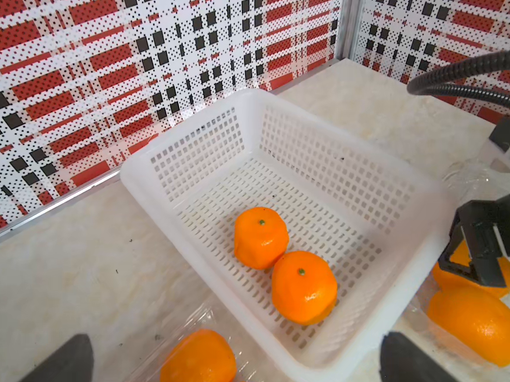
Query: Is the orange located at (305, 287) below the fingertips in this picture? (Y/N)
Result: N
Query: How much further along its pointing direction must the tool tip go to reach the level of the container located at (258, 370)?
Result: Roughly 14.0 centimetres
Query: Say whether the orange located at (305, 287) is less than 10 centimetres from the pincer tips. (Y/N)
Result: N
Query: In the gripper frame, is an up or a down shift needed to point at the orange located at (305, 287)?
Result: Down
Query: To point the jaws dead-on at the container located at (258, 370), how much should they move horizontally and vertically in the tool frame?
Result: Right by 2.6 centimetres, then down by 23.1 centimetres
